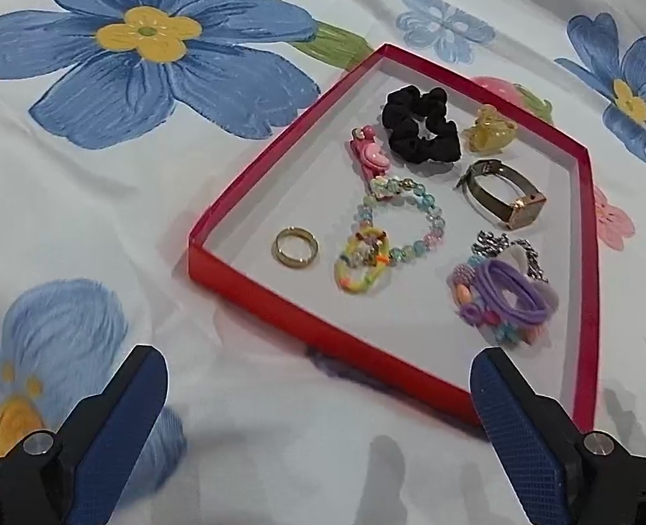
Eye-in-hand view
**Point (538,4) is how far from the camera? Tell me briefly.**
About 46.4 cm.

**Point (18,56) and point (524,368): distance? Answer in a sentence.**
That's roughly 38.8 cm.

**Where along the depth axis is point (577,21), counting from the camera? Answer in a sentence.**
I'd say 46.9 cm.

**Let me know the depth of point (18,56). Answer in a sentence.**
That's 23.8 cm.

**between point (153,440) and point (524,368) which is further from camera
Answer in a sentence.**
The more distant is point (524,368).

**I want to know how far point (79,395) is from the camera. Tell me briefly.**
12.4 cm.

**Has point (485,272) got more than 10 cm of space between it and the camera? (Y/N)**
Y

